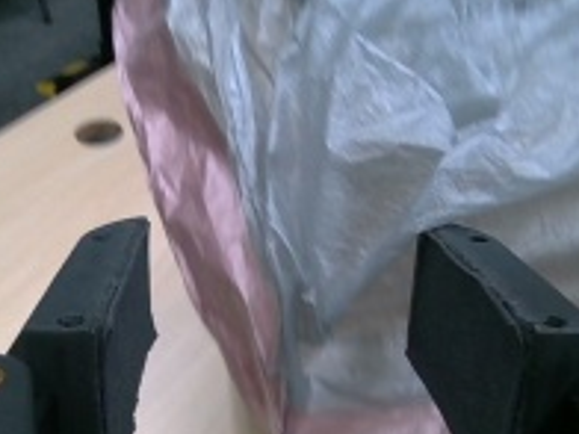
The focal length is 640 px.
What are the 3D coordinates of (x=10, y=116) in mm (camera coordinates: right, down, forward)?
(-800, -288, 1777)

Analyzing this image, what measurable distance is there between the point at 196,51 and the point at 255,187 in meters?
0.036

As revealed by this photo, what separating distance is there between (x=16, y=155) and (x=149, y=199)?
0.153 m

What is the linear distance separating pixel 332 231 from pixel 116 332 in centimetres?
6.9

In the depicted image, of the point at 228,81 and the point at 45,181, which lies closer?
the point at 228,81

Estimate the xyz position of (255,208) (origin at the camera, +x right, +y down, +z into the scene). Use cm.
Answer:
(-0.8, -0.2, 14.0)

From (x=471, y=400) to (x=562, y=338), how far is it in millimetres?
18

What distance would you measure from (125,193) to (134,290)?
502 mm

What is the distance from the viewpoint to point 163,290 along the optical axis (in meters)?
0.490

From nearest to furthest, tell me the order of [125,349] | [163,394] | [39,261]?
[125,349]
[163,394]
[39,261]

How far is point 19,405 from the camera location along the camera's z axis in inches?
2.51

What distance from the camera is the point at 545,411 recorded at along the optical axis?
0.079 m

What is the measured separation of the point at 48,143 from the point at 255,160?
544mm

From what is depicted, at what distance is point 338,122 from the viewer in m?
0.141

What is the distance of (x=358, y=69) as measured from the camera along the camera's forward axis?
14.6 cm

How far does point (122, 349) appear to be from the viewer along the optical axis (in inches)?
3.30

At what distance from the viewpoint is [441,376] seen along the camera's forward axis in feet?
0.320

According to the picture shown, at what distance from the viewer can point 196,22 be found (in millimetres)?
151

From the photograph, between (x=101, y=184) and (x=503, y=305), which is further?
(x=101, y=184)

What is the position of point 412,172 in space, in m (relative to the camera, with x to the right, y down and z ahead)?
(0.026, -0.009, 0.141)

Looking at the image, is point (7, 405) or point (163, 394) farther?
point (163, 394)

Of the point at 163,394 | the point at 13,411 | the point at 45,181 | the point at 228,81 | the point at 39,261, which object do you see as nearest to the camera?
the point at 13,411

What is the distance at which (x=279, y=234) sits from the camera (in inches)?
5.51
